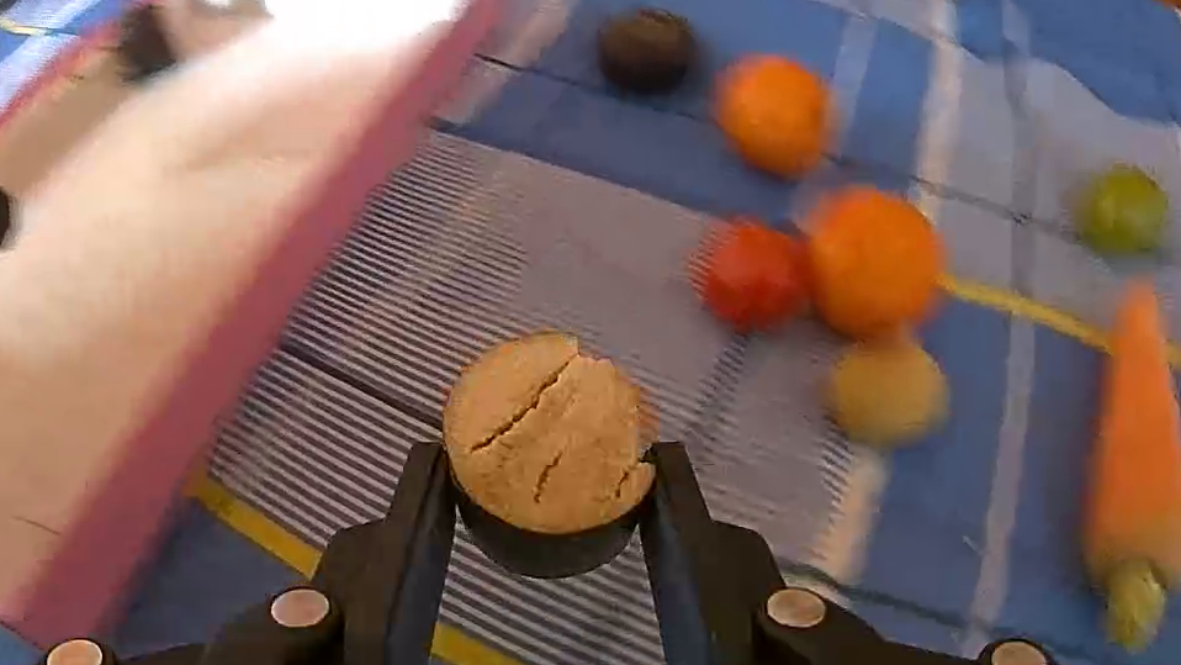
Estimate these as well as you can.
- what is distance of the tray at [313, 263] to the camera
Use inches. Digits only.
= 8.3
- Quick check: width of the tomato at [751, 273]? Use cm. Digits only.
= 3.0
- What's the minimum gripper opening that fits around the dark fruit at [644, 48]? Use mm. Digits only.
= 39
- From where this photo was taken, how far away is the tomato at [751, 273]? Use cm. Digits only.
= 19.1
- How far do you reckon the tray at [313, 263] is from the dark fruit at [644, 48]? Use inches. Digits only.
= 5.9
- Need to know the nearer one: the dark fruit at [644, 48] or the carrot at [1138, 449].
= carrot
